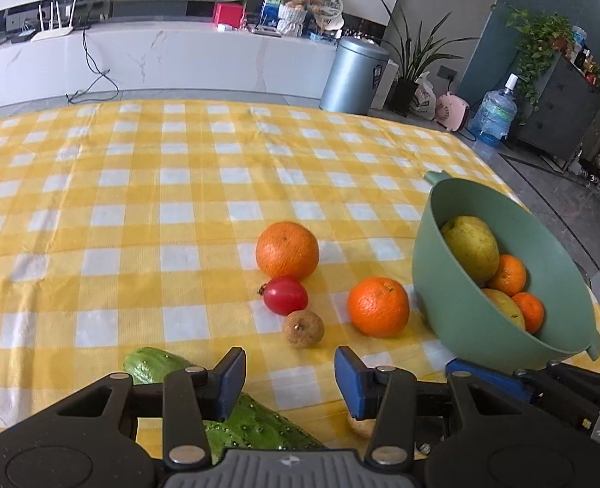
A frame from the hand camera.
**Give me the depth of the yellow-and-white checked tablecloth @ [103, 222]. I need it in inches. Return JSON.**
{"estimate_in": 10.3}

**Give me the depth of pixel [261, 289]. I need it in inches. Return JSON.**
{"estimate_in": 9.4}

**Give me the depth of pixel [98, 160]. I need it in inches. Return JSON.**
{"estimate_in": 12.6}

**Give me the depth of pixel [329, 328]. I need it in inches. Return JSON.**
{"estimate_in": 9.7}

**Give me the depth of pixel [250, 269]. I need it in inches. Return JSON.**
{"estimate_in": 10.6}

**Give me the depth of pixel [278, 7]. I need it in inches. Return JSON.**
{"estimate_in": 59.1}

